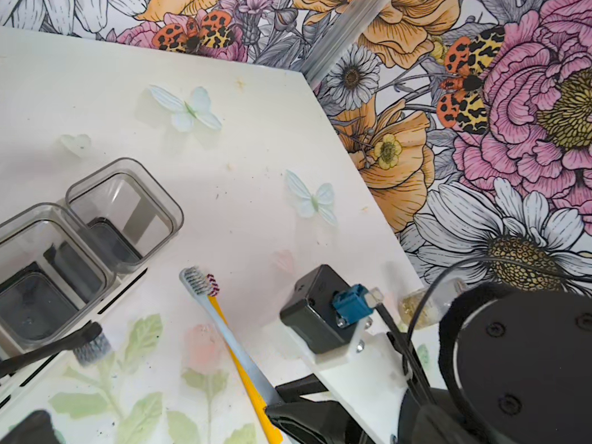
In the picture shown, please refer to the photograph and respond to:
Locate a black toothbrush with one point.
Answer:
(26, 358)

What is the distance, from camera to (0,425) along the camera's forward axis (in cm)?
25.4

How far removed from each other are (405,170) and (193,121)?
0.434 metres

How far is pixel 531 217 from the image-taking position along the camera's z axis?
26.07 inches

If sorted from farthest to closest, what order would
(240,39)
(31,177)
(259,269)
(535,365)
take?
1. (240,39)
2. (259,269)
3. (31,177)
4. (535,365)

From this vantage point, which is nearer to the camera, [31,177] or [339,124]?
[31,177]

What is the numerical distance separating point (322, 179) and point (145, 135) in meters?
0.318

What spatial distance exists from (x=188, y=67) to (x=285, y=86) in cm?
22.1

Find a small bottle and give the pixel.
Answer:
(419, 304)

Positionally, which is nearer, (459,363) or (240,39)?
(459,363)

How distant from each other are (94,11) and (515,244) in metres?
0.727

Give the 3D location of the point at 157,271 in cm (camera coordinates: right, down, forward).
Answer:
(-15.3, 5.0, 39.5)

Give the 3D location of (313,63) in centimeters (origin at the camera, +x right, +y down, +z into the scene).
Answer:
(3.2, -32.7, 84.6)

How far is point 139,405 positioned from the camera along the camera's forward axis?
1.062 feet

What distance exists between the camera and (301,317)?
0.640 feet

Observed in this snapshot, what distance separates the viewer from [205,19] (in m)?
0.604

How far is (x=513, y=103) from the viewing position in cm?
65.3

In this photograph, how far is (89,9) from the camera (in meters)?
0.479

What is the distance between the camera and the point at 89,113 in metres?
0.436
